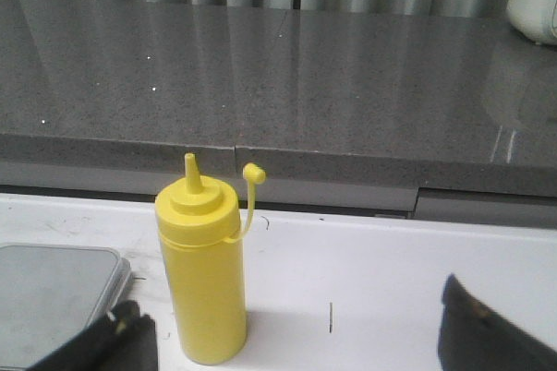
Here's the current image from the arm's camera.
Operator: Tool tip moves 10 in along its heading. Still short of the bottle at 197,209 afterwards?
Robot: no
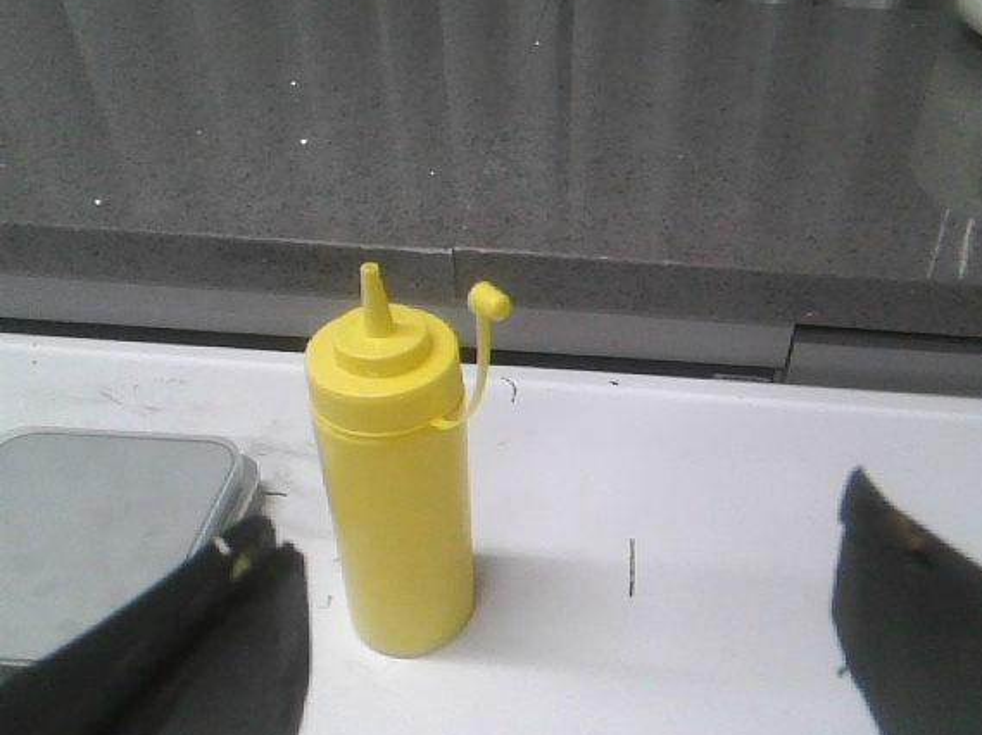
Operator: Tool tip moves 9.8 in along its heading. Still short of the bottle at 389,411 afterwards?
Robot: no
